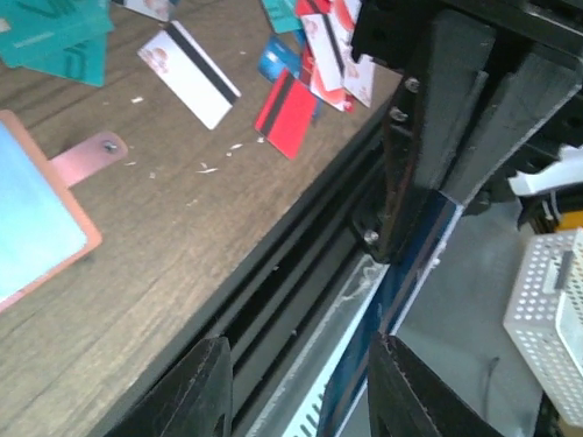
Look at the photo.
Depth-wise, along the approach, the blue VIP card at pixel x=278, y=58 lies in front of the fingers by 41.4 cm.
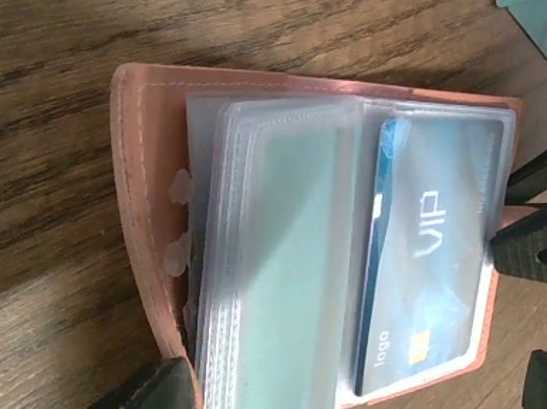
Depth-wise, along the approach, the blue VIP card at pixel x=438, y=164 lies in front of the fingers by 8.4 cm.
